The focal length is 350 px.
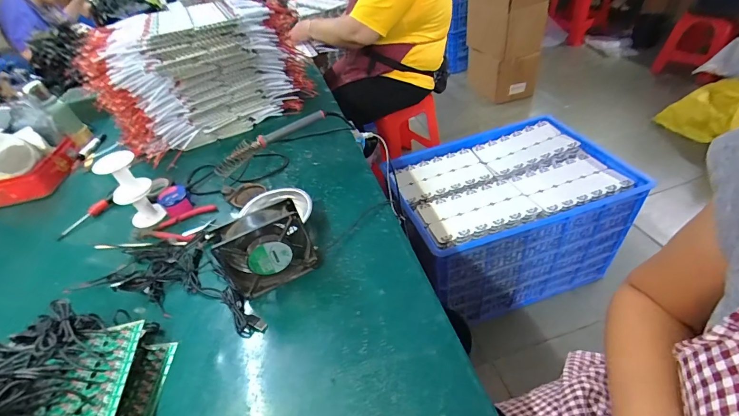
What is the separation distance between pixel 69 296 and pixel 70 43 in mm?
1290

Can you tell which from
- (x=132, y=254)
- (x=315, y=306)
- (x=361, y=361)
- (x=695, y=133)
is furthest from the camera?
(x=695, y=133)

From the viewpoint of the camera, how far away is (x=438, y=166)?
121.8cm

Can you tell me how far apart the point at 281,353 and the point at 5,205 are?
802mm

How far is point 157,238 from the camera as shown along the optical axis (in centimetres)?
65.3

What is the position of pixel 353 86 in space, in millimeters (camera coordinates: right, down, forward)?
(-62, -471, 1373)

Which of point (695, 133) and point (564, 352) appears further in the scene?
point (695, 133)

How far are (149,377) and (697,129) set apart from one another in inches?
91.60

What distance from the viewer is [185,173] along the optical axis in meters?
0.793

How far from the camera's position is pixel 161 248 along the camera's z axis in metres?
0.616

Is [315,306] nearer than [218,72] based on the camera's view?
Yes

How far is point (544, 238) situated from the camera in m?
1.005

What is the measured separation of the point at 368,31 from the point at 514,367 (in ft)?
3.868

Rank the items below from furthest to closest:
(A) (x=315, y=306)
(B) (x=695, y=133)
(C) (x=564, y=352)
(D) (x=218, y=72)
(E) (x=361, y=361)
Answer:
1. (B) (x=695, y=133)
2. (C) (x=564, y=352)
3. (D) (x=218, y=72)
4. (A) (x=315, y=306)
5. (E) (x=361, y=361)

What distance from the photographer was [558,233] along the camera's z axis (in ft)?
3.295

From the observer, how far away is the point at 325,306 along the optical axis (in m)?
0.493

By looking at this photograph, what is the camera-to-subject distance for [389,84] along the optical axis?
1.360 m

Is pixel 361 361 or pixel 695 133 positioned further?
pixel 695 133

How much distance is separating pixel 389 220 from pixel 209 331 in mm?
314

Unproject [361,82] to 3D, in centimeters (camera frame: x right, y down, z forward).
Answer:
(-3.0, -48.4, 135.6)

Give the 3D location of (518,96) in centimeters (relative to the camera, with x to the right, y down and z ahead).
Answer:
(99.7, -74.3, 235.9)

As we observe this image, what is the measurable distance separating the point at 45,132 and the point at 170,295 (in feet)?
2.227

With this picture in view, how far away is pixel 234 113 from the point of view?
87.3 cm
